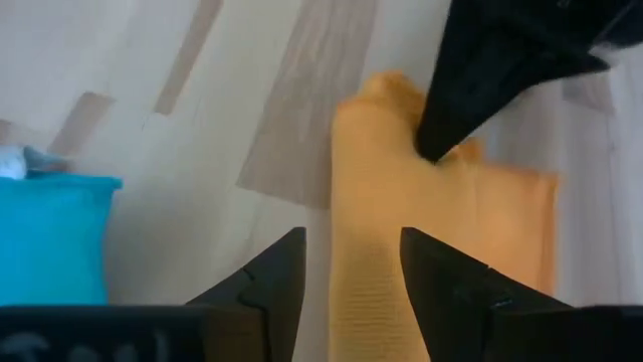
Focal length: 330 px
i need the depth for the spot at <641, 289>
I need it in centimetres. 17.7 cm
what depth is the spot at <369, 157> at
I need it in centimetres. 16.1 cm
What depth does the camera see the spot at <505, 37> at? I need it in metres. 0.130 m
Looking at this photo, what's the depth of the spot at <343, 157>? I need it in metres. 0.161 m
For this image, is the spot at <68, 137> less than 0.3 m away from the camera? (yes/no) yes
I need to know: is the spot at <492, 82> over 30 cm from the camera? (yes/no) no
